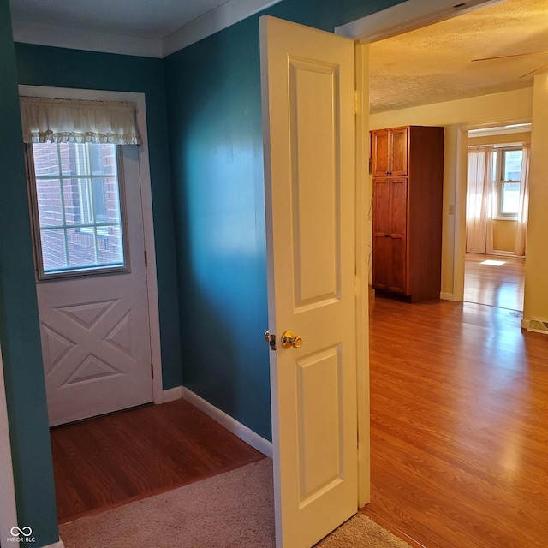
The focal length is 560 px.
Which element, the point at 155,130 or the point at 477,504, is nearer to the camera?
the point at 477,504

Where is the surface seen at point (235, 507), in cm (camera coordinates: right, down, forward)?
(-18, 111, 265)

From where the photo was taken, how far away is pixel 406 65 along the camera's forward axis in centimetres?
458

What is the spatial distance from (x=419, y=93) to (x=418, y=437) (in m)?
4.14

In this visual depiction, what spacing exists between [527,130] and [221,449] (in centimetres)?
869

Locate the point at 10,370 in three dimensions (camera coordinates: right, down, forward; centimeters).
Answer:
(-102, 37, 215)

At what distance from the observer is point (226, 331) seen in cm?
349

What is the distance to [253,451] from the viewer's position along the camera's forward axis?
10.7 ft

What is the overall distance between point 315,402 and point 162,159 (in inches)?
89.4

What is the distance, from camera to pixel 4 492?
216cm

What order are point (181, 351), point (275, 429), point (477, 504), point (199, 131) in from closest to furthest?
1. point (275, 429)
2. point (477, 504)
3. point (199, 131)
4. point (181, 351)

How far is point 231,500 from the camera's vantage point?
2.71 meters

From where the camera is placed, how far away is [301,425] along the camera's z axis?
223 centimetres

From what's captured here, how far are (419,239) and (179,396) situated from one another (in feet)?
12.9

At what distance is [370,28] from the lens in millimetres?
2184

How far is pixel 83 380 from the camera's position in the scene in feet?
12.4

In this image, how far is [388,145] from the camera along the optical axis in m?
6.89

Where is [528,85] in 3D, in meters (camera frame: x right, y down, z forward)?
(2.60, -1.93, 5.69)

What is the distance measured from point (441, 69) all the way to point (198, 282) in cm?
288

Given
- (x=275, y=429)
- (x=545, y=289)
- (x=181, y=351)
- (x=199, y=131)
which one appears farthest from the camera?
(x=545, y=289)

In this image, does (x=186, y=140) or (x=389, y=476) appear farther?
(x=186, y=140)

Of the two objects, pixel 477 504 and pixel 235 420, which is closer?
pixel 477 504

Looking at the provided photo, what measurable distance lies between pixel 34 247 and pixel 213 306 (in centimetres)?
116
